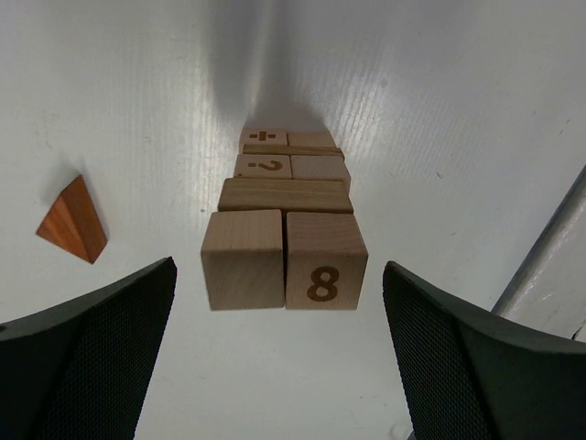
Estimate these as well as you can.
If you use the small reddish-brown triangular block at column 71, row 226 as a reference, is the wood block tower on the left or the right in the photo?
right

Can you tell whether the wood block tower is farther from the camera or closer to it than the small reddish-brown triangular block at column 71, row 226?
closer

